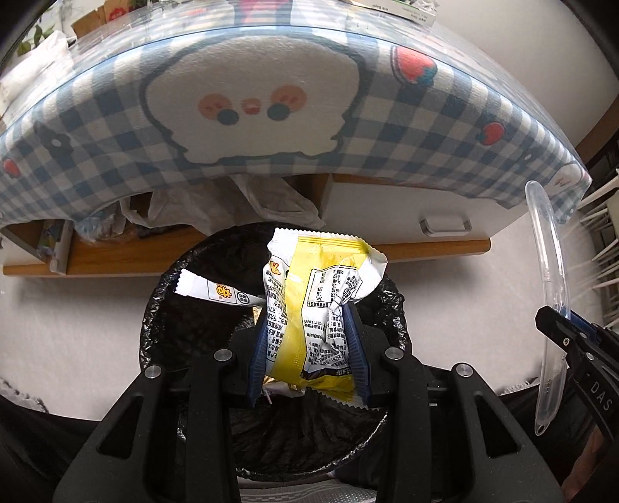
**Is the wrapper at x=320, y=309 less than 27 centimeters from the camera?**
Yes.

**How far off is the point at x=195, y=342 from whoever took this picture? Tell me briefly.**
28.3 centimeters, roughly.

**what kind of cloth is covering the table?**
It's a blue and white checked tablecloth with cartoon prints on it.

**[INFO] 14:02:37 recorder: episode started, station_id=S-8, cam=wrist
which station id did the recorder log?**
Station S-8

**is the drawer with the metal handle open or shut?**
The drawer looks shut.

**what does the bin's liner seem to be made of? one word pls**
Plastic

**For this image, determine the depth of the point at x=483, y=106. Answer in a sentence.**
I'd estimate 8.9 centimeters.

